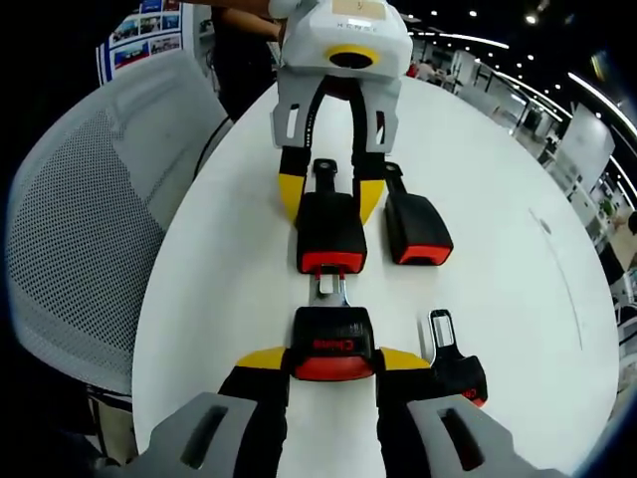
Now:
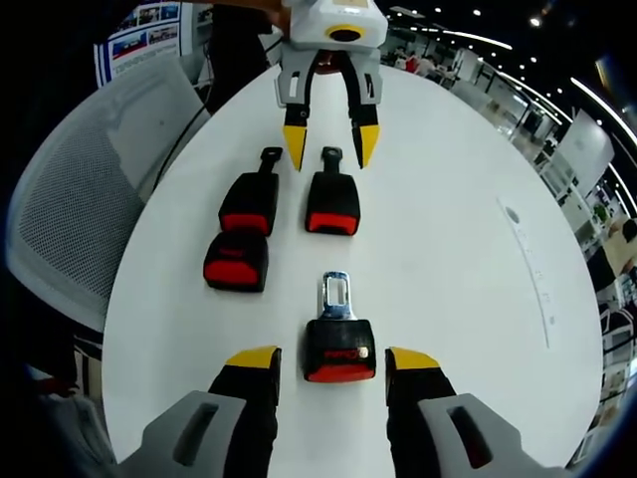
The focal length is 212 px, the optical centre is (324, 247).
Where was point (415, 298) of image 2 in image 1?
[493, 320]
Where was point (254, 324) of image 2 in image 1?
hidden
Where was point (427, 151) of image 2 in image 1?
[466, 164]
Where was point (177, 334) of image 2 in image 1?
hidden
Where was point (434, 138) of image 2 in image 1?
[466, 150]
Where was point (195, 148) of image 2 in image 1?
[223, 159]
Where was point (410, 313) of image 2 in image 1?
[491, 336]
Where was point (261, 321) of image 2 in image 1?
hidden
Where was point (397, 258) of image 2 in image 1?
[475, 282]
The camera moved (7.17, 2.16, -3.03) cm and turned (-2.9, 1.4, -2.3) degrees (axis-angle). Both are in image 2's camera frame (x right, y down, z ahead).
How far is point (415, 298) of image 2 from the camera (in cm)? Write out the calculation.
Same point in image 1: (493, 320)
Lens distortion: too large to triangulate
Estimated depth ~ 18.8 cm
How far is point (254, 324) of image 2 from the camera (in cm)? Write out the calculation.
Same point in image 1: hidden, so can't triangulate
Estimated depth ~ 15.9 cm
